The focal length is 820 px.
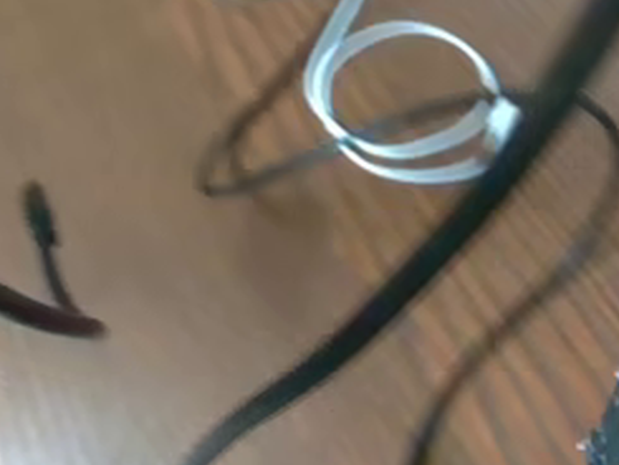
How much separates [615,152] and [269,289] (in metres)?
0.175

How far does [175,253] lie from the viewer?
1.281 feet

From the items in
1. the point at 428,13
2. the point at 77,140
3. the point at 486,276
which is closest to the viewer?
the point at 486,276

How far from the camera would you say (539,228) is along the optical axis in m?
0.396

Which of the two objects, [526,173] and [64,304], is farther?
[526,173]

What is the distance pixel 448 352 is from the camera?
0.371 meters

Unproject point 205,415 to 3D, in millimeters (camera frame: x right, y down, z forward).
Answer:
(-46, 79, 358)

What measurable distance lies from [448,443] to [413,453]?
0.015 metres

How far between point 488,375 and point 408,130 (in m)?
0.125

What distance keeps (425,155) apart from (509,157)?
3.8 centimetres

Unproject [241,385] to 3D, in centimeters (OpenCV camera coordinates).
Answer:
(-3.1, 6.6, 36.4)

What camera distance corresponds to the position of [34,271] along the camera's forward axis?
0.386 meters

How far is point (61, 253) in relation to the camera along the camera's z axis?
15.36 inches

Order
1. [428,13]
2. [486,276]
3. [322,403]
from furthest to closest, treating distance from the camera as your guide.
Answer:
[428,13], [486,276], [322,403]

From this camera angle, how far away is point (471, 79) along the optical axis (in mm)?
431

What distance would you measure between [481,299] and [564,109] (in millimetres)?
108

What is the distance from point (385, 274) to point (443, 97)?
0.101 m

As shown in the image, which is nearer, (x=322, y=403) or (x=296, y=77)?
(x=322, y=403)

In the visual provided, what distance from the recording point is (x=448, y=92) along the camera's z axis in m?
0.428

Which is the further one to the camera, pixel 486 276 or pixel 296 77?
pixel 296 77

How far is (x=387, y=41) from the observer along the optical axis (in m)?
0.442

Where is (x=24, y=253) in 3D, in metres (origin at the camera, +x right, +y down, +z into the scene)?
(-0.141, 0.011, 0.390)

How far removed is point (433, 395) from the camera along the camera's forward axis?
1.191 ft
